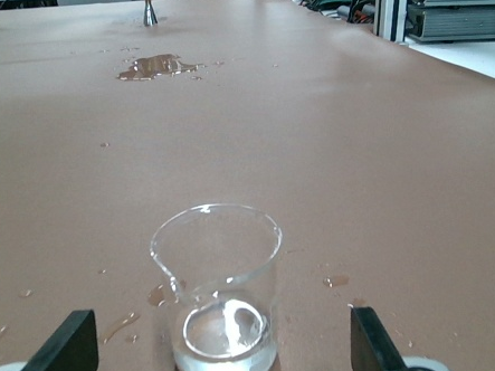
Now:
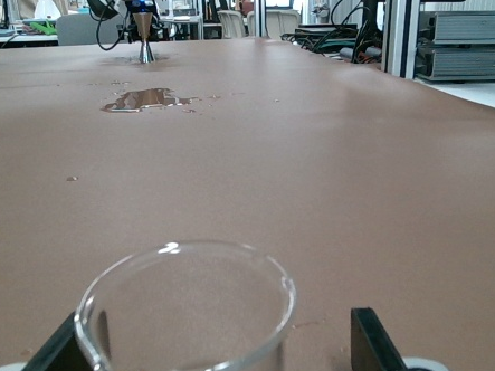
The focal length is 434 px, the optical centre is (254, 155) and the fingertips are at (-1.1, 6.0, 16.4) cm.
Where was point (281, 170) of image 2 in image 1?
[280, 135]
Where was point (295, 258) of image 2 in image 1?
[296, 218]
